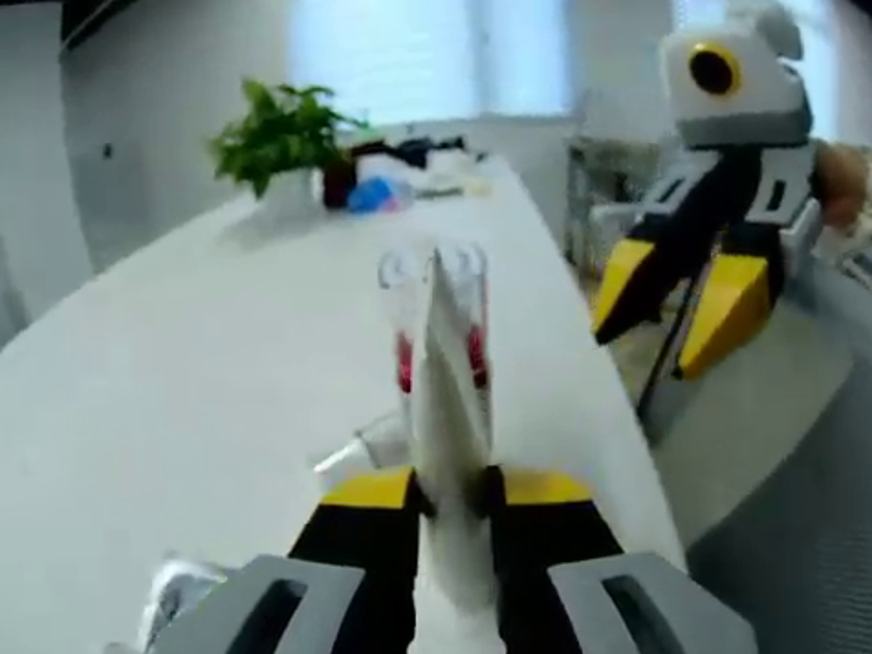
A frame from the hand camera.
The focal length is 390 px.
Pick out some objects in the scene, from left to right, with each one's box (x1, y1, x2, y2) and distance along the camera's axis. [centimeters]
1. green potted plant: [207, 79, 365, 205]; 82.3 cm
2. clear plastic cup: [311, 412, 410, 493]; 24.0 cm
3. blue plastic bag: [346, 178, 394, 213]; 86.7 cm

